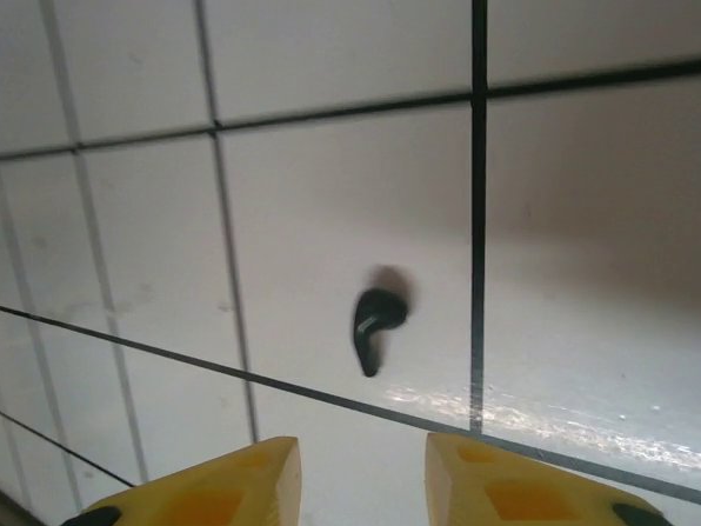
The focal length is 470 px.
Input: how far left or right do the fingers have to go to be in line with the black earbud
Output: Right: 7 millimetres
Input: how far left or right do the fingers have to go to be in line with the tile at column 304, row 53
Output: Left: 17 millimetres
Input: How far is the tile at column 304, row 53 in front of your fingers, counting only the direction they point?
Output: About 92 millimetres
